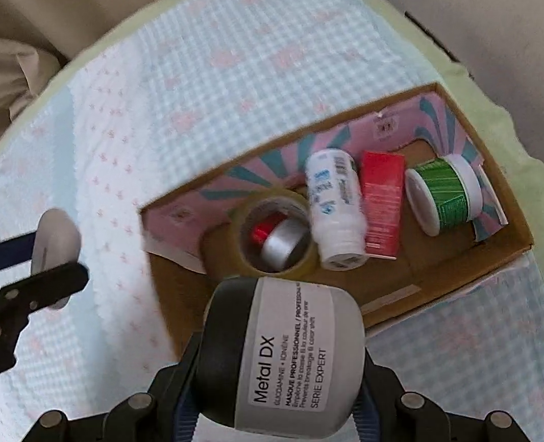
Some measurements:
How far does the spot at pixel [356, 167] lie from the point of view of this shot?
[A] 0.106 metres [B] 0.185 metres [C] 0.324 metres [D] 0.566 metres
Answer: C
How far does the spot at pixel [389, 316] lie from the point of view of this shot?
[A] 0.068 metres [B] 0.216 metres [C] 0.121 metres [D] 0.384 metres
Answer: B
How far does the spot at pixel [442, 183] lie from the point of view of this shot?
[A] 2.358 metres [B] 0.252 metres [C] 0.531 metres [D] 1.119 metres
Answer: B
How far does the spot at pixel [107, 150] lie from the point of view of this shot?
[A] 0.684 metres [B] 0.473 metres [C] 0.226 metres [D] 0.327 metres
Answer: B
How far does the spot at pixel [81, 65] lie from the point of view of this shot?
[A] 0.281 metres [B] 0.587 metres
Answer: B
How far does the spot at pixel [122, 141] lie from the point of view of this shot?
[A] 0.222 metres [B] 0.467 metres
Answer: B
